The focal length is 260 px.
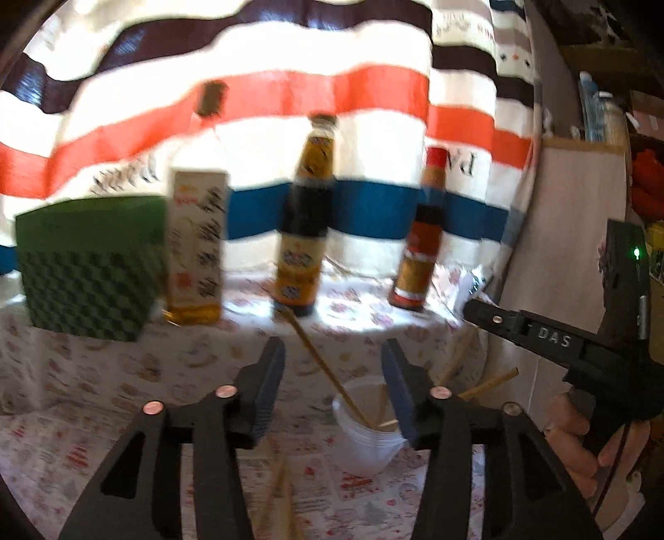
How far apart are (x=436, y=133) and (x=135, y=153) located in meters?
0.430

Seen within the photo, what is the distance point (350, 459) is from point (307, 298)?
199 mm

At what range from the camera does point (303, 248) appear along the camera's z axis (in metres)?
0.280

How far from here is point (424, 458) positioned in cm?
26.6

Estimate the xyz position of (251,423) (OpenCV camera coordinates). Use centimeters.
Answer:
(-2.4, 4.5, 6.7)

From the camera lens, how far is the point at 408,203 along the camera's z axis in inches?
10.51

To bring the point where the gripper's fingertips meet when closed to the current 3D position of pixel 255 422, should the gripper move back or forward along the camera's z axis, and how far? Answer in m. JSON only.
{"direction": "back", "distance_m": 0.062}

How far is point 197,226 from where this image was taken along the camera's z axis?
215 mm

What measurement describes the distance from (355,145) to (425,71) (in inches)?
5.20

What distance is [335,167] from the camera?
276mm

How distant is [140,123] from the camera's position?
0.205 meters

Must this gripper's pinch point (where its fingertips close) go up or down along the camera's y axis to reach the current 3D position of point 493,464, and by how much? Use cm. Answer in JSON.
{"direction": "down", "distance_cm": 2.5}

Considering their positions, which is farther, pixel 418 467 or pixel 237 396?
pixel 418 467

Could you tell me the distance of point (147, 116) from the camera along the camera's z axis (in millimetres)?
205

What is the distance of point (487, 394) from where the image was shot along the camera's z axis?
375 millimetres

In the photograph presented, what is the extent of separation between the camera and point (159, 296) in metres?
0.247

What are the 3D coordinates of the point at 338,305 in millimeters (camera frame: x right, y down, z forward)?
(12, 39, 354)

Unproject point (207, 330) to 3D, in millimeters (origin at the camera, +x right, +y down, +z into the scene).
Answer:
(-130, 56, 244)

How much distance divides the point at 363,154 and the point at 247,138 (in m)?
0.128

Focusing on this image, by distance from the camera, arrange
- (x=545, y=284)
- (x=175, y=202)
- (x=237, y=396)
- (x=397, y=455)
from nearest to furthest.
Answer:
(x=237, y=396)
(x=175, y=202)
(x=397, y=455)
(x=545, y=284)

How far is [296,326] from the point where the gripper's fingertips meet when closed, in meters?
0.099

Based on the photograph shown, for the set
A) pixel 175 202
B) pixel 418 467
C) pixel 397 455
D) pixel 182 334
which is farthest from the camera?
pixel 397 455

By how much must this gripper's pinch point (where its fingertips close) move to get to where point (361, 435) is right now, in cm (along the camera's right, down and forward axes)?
(3.0, 11.6, 7.8)

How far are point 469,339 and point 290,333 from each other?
306mm

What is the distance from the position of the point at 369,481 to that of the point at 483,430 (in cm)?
25.7

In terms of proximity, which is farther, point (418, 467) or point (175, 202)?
point (418, 467)

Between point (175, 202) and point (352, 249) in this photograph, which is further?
point (352, 249)
